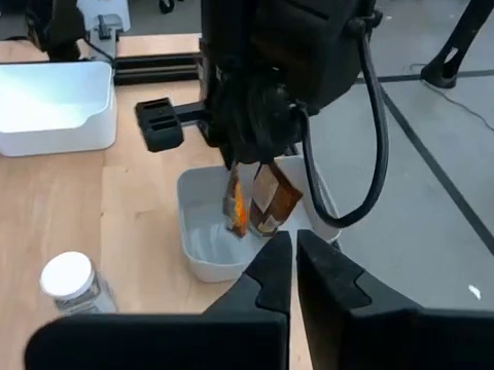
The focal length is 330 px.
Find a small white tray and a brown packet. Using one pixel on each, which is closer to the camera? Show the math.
Small white tray: at (200, 179), depth ≈ 46.1 cm
Brown packet: at (275, 196), depth ≈ 40.6 cm
Compare the depths: 40.6 < 46.1
Closer: brown packet
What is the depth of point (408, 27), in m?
2.74
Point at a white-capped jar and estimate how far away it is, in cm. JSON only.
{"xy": [72, 282], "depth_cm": 31.5}
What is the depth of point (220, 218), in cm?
49.1
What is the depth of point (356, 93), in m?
2.10
